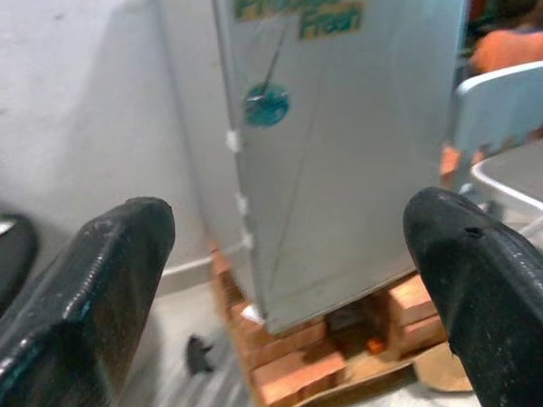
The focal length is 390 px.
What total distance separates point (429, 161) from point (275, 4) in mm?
475

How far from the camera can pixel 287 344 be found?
0.930 meters

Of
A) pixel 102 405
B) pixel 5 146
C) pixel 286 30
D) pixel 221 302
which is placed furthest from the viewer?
pixel 221 302

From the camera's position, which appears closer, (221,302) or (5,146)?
(5,146)

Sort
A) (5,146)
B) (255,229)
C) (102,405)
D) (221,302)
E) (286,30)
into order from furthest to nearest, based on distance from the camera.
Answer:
(221,302) > (5,146) > (255,229) > (286,30) > (102,405)

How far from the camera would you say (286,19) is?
52.1 cm

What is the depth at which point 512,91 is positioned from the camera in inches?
35.72

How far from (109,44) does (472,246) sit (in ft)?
3.262

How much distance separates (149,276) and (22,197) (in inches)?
41.19

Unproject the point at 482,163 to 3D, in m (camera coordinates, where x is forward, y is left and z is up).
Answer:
(0.982, -0.532, 0.101)

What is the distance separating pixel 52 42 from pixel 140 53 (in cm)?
18.8

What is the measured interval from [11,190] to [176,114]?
1.445ft

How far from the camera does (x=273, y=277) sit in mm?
747

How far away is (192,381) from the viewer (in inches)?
38.51

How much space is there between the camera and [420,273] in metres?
0.095

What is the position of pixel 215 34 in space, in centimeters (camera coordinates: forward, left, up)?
(54.0, 7.9, 23.8)

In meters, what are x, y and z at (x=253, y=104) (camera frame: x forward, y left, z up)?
(0.559, 0.026, 0.144)

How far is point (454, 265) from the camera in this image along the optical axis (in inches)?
3.09

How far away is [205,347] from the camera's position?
1051 millimetres

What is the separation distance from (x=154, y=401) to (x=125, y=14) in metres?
0.918

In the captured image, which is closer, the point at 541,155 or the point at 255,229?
the point at 255,229

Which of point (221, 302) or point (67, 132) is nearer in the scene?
point (67, 132)

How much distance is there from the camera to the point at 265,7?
0.504m
